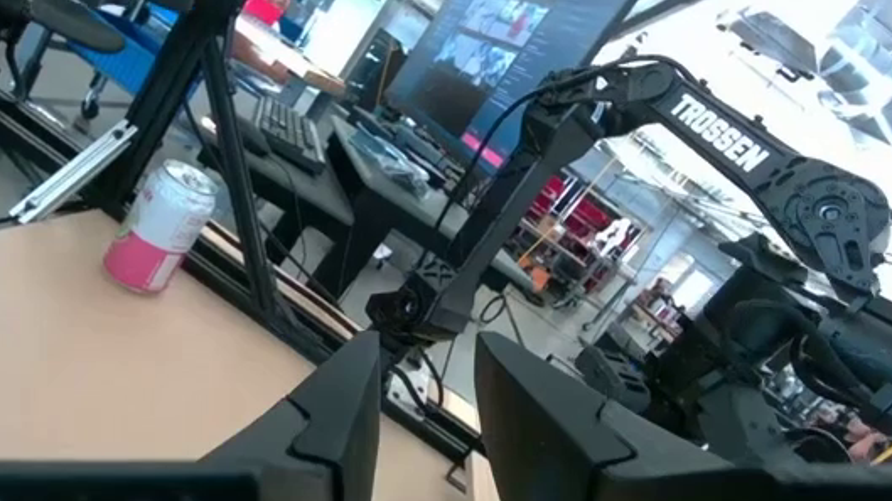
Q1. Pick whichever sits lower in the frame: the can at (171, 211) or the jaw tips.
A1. the jaw tips

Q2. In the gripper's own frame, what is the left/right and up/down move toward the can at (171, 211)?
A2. 0.198m left, 0.075m down

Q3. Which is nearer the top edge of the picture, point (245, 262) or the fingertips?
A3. point (245, 262)

